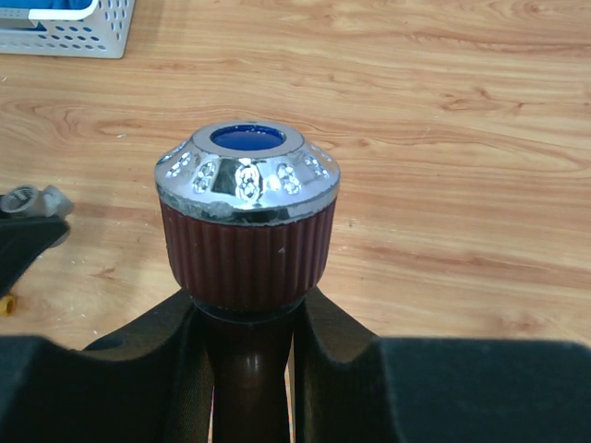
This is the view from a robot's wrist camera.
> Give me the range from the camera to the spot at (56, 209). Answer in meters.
around 0.292 meters
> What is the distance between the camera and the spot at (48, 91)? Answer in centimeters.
around 43.1 centimeters
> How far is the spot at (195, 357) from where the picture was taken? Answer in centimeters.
around 8.8 centimeters
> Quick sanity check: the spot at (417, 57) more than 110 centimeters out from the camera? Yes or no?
no
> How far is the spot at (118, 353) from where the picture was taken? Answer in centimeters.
around 6.2 centimeters
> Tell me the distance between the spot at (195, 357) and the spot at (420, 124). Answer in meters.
around 0.393 meters
